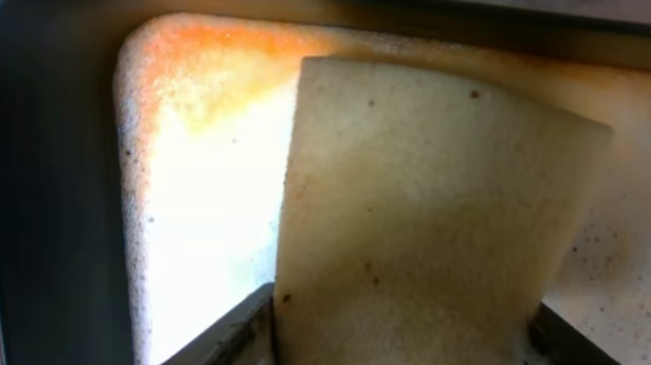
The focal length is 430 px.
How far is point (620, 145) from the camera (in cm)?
9.2
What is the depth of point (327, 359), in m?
0.082
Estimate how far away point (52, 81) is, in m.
0.083
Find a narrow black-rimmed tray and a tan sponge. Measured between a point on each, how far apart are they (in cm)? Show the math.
Narrow black-rimmed tray: at (52, 152), depth ≈ 8.7 cm
Tan sponge: at (421, 218), depth ≈ 7.7 cm
Difference across the image ≈ 7.6 cm
Depth difference = 8.7 - 7.7 = 1.0 cm
Total distance = √(difference across the image² + depth difference²) = √(7.6² + 1.0²) = 7.7 cm
